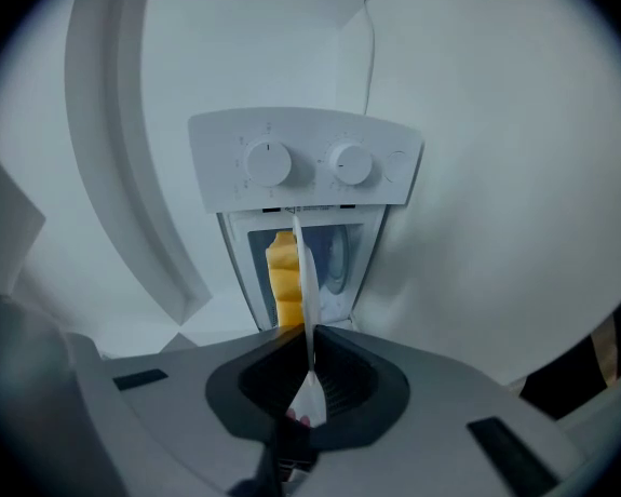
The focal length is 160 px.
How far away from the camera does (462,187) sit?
118 mm

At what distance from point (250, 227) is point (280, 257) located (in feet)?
0.37

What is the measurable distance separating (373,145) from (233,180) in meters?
0.14

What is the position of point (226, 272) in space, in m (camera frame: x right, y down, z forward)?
(-0.380, 0.111, 0.692)

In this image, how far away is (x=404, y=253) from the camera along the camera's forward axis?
0.722 ft

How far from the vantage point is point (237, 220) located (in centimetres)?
19.0

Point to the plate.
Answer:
(308,281)

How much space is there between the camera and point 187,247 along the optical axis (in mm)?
571

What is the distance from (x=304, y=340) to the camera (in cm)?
9.9

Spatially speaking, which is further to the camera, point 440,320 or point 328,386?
point 440,320

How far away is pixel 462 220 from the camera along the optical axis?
12.5 centimetres

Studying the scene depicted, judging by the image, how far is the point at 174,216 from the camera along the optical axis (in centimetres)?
48.1

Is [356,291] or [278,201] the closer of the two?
[278,201]

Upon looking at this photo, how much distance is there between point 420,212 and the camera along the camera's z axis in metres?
0.18

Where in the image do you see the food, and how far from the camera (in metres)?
(285, 281), 0.106 metres

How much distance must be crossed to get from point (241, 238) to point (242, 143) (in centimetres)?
12.1

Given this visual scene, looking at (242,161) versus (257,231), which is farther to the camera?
(257,231)

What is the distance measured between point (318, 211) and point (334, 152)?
0.08 metres

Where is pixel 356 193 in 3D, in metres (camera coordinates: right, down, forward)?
(0.052, -0.061, 0.173)
